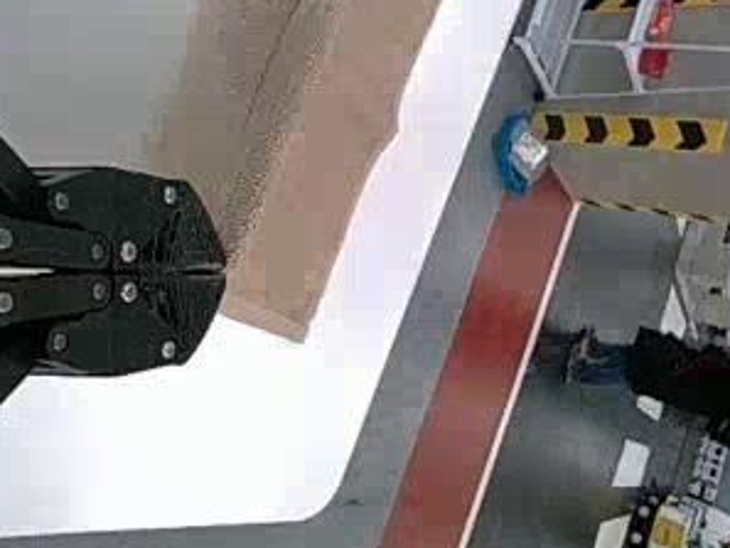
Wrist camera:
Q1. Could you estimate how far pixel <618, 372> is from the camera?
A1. 3.64 m.

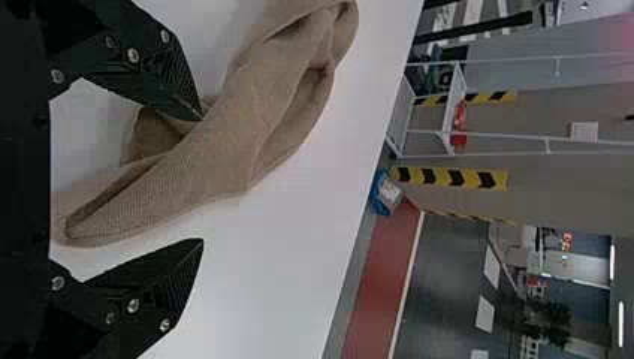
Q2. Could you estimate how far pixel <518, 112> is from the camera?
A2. 2.12 m.

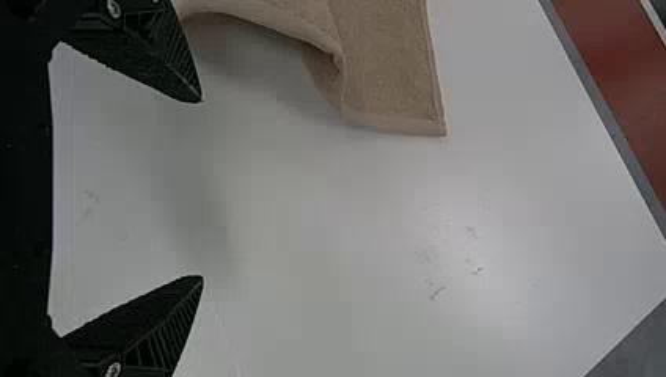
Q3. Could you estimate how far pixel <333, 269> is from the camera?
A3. 0.27 m.

